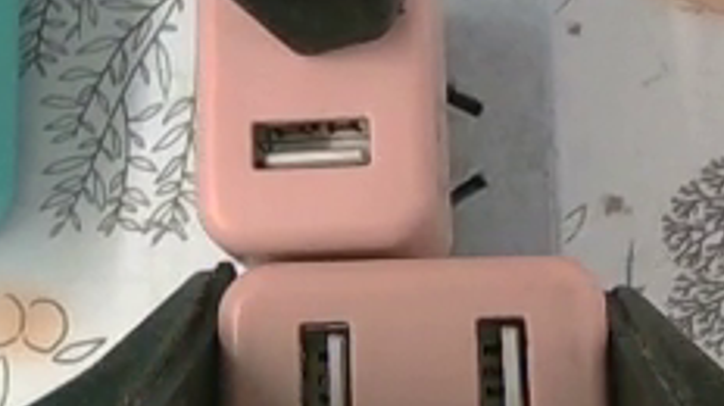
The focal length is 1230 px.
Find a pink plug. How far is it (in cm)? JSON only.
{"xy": [385, 382], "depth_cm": 12.2}
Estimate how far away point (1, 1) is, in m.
0.198
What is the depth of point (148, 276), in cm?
21.3
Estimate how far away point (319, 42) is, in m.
0.127
